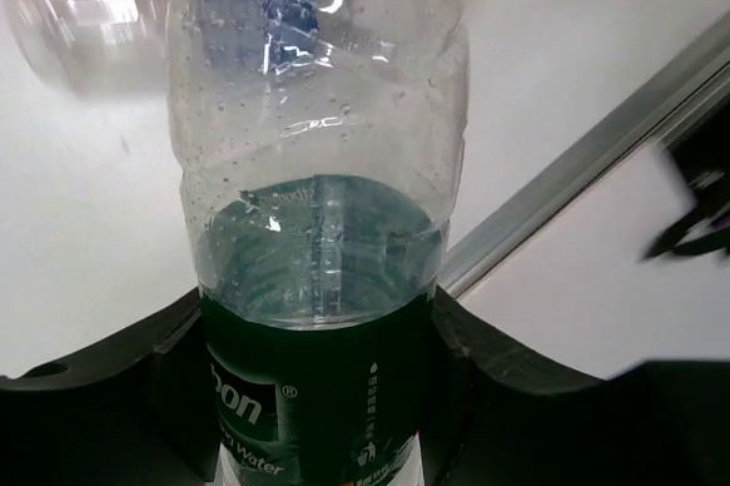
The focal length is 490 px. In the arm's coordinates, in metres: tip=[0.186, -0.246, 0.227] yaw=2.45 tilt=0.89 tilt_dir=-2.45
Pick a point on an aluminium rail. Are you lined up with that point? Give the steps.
Aluminium rail: at (601, 147)
Spot straight below the gripper: (276, 244)
Error right in the picture ≈ 0.265 m
Error up in the picture ≈ 0.078 m
Picture right, in the arm's axes = (cos(yaw), sin(yaw)) = (cos(2.45), sin(2.45)) = (-0.770, 0.638)
Picture up, in the arm's axes = (-sin(yaw), cos(yaw)) = (-0.638, -0.770)
Move = error right × picture right + error up × picture up = 0.265 × (-0.770, 0.638) + 0.078 × (-0.638, -0.770) = (-0.254, 0.109) m
Goal = tip + move = (0.186, -0.246) + (-0.254, 0.109) = (-0.068, -0.137) m
Distance to move = √((-0.254)² + 0.109²) = 0.276 m
Lined up (within 0.02 m)? 0.276 ≥ 0.02, so no
